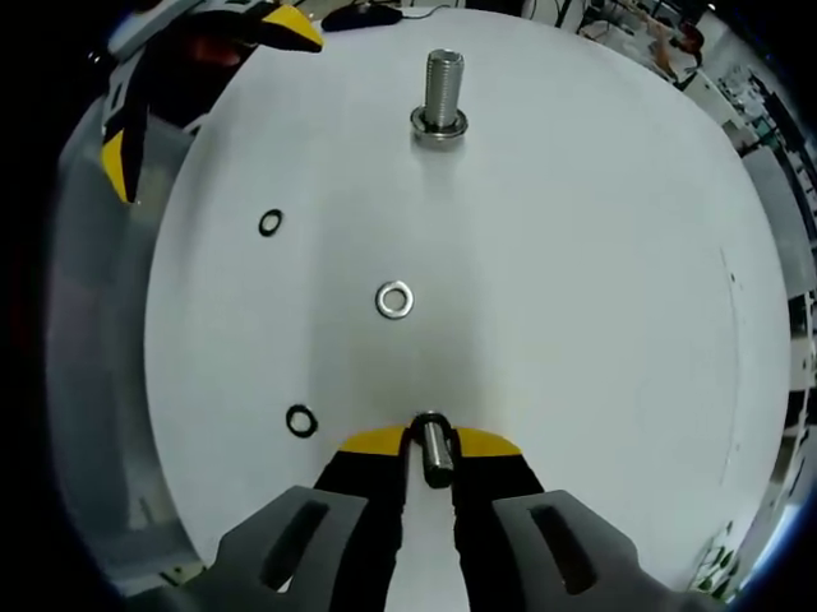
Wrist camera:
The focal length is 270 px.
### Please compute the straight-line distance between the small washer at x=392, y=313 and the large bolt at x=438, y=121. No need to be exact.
12 centimeters

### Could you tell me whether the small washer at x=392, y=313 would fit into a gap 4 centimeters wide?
yes

